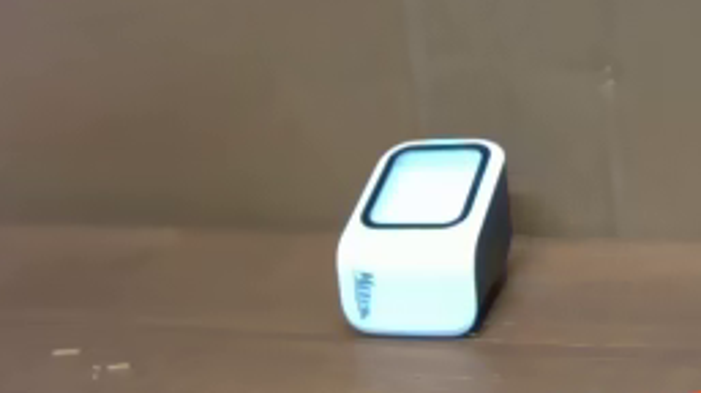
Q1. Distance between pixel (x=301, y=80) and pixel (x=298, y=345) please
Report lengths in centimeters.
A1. The distance is about 24.7 cm.

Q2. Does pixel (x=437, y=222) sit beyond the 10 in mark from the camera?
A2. Yes

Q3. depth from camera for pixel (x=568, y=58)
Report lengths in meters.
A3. About 0.614 m.

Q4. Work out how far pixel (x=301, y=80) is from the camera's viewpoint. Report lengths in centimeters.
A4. It's roughly 73.6 cm from the lens.

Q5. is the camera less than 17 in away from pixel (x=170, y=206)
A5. No

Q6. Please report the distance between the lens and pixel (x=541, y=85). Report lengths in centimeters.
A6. Depth: 63.2 cm.

